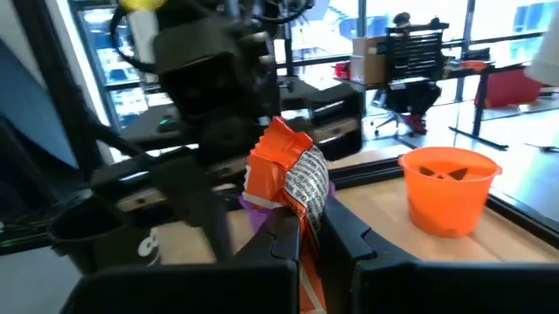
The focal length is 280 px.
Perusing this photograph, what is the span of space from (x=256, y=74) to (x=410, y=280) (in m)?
0.16

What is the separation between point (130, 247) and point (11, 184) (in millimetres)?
2483

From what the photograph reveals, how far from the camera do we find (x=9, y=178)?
2087 mm

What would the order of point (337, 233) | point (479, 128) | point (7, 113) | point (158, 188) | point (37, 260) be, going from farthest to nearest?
point (479, 128) → point (7, 113) → point (37, 260) → point (158, 188) → point (337, 233)

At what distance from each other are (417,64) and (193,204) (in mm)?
2610

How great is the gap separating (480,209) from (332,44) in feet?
10.75

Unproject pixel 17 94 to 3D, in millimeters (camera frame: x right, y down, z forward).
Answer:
(-2162, -506, 2266)

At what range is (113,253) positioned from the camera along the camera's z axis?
0.41 metres

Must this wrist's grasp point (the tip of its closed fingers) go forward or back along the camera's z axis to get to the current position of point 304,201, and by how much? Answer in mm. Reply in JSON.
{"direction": "back", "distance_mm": 24}

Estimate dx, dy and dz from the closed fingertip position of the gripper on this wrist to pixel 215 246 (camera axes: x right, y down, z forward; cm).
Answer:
(-4.7, 2.8, 3.7)

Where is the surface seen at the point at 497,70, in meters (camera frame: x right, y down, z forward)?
(1.894, -0.777, 2.502)

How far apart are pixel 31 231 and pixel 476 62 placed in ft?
10.46

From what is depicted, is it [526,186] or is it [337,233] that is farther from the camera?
[526,186]

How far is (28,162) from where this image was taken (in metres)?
2.13

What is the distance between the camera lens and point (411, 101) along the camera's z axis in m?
2.79

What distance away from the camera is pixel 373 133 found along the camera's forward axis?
11.297 feet

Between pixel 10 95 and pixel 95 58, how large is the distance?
1.04 metres

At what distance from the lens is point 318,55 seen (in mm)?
3421

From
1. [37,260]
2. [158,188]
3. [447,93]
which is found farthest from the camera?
[447,93]

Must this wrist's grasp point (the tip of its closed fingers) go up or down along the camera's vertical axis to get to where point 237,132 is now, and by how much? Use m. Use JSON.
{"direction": "up", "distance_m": 0.035}

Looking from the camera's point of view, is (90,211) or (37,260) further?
(37,260)

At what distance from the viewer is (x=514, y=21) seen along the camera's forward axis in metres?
3.73

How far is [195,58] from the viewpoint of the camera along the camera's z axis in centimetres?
15.4

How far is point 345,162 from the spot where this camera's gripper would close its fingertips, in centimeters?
69.7

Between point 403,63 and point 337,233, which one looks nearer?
point 337,233

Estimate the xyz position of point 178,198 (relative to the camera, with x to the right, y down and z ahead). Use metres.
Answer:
(-0.064, 0.025, 0.170)

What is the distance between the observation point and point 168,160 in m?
0.17
